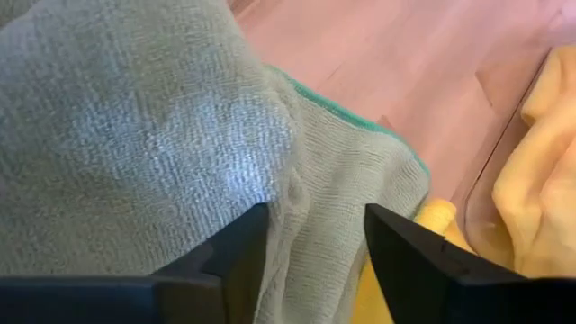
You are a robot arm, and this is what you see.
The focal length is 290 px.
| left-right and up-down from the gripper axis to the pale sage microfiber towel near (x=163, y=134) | Left by 2in; up by 1in. |
